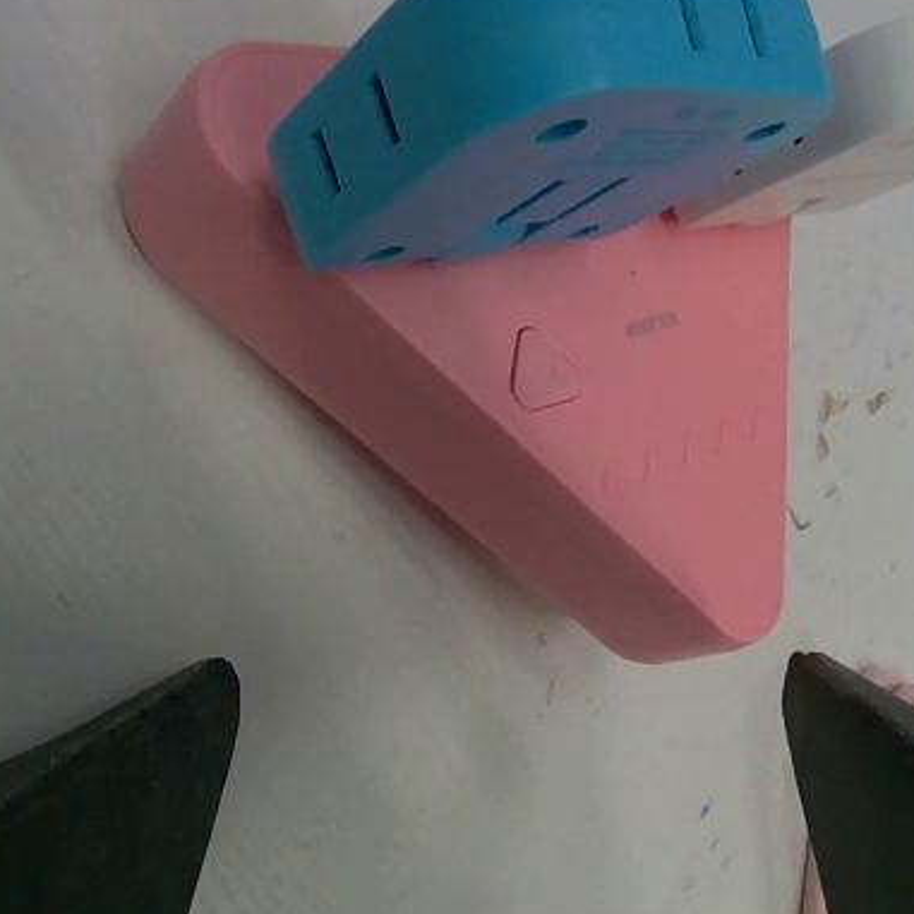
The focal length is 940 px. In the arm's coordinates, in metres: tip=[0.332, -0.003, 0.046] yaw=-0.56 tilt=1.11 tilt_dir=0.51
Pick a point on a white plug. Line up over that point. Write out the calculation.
White plug: at (881, 116)
Going straight down, the gripper lands at: (372, 667)
Offset right in the picture ≈ 0.034 m
Offset up in the picture ≈ 0.089 m
Picture right, in the arm's axes = (cos(yaw), sin(yaw)) = (cos(-0.56), sin(-0.56)) = (0.847, -0.531)
Picture up, in the arm's axes = (-sin(yaw), cos(yaw)) = (0.531, 0.847)
Move = offset right · picture right + offset up · picture up = 0.034 · (0.847, -0.531) + 0.089 · (0.531, 0.847) = (0.076, 0.057) m
Goal = tip + move = (0.332, -0.003) + (0.076, 0.057) = (0.408, 0.054) m
Distance to move = √(0.076² + 0.057²) = 0.095 m
Lined up before moving (within 0.02 m)? 0.095 ≥ 0.02, so no
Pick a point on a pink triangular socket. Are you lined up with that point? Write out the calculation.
Pink triangular socket: at (574, 423)
Going straight down, the gripper lands at: (372, 667)
Offset right in the picture ≈ 0.010 m
Offset up in the picture ≈ 0.043 m
Picture right, in the arm's axes = (cos(yaw), sin(yaw)) = (cos(-0.56), sin(-0.56)) = (0.847, -0.531)
Picture up, in the arm's axes = (-sin(yaw), cos(yaw)) = (0.531, 0.847)
Move = offset right · picture right + offset up · picture up = 0.010 · (0.847, -0.531) + 0.043 · (0.531, 0.847) = (0.031, 0.031) m
Goal = tip + move = (0.332, -0.003) + (0.031, 0.031) = (0.363, 0.028) m
Distance to move = √(0.031² + 0.031²) = 0.044 m
Lined up (within 0.02 m)? 0.044 ≥ 0.02, so no
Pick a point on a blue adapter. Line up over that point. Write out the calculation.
Blue adapter: at (550, 92)
Going straight down, the gripper lands at: (372, 667)
Offset right in the picture ≈ -0.040 m (measured parallel to the ground, though from here the point appears right of the landing spot)
Offset up in the picture ≈ 0.062 m
Picture right, in the arm's axes = (cos(yaw), sin(yaw)) = (cos(-0.56), sin(-0.56)) = (0.847, -0.531)
Picture up, in the arm's axes = (-sin(yaw), cos(yaw)) = (0.531, 0.847)
Move = offset right · picture right + offset up · picture up = -0.040 · (0.847, -0.531) + 0.062 · (0.531, 0.847) = (-0.001, 0.074) m
Goal = tip + move = (0.332, -0.003) + (-0.001, 0.074) = (0.331, 0.071) m
Distance to move = √((-0.001)² + 0.074²) = 0.074 m
Lined up before moving (within 0.02 m)? 0.074 ≥ 0.02, so no
